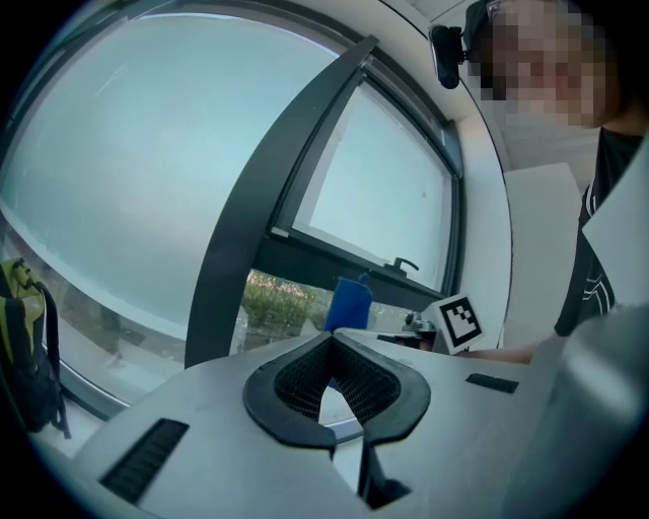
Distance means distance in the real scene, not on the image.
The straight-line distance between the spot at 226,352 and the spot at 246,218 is 23.6 centimetres.
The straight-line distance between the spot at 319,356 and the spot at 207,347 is 24.6 centimetres.
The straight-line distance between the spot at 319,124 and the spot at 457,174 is 95.9 centimetres.
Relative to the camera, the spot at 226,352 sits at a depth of 21.6 centimetres.
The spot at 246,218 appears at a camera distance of 23.4 centimetres.
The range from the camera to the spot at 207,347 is 20.1 centimetres.
